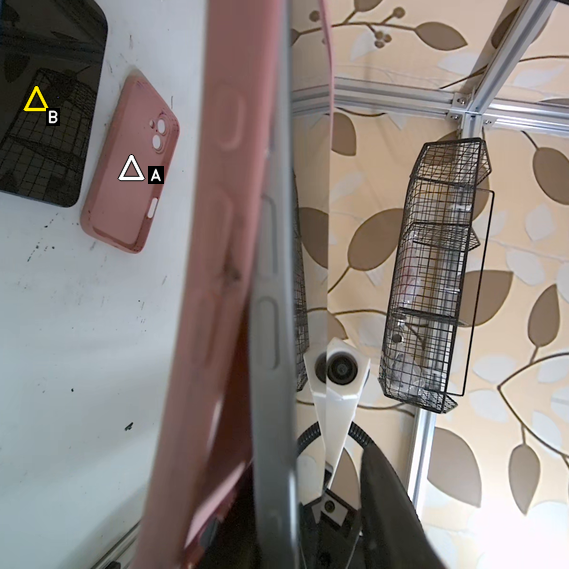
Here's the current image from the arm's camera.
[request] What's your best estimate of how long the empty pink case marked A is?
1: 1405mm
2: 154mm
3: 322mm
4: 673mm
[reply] 2
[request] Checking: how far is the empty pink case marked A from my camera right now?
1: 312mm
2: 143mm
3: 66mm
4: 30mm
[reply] 1
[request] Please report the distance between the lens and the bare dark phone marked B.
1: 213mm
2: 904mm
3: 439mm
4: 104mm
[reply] 1
